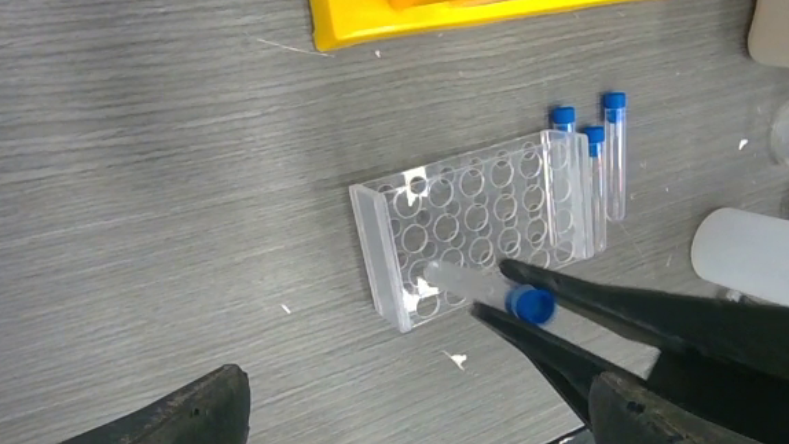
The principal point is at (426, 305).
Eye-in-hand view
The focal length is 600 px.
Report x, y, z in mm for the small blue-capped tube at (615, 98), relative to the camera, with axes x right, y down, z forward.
[116, -128, 366]
